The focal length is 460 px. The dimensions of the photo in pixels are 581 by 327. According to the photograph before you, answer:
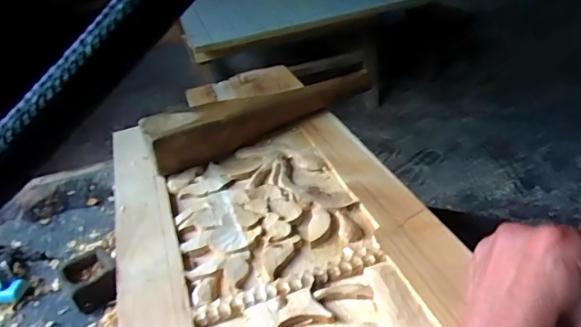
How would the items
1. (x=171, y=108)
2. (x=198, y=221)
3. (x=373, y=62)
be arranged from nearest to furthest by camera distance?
(x=198, y=221) < (x=373, y=62) < (x=171, y=108)

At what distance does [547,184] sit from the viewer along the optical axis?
4.068ft

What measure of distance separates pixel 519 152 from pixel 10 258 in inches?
53.15

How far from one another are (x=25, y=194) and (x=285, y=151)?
341mm

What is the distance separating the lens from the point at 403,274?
13.15 inches

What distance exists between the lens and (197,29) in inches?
57.61

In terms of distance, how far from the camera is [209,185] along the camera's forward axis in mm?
456

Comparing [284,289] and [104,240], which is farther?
[104,240]

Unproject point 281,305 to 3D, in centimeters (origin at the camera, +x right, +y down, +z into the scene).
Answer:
(-0.6, 10.0, 32.4)

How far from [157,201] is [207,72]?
1.47 metres

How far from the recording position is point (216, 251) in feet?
1.24

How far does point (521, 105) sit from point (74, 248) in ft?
5.36

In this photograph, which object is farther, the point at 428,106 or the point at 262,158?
the point at 428,106

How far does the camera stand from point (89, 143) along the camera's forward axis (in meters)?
1.66

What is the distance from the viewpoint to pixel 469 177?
129.6cm

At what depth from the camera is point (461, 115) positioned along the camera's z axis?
5.355 feet

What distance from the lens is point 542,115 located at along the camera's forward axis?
1.60m

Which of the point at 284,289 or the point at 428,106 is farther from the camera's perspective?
the point at 428,106

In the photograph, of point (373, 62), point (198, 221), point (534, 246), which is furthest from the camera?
point (373, 62)

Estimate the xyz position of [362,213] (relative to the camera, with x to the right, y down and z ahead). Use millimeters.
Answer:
(62, 43, 399)

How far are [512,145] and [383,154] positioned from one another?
0.41 meters

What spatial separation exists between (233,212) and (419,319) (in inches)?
7.34

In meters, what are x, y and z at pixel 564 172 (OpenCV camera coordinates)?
(0.762, 0.024, 1.281)
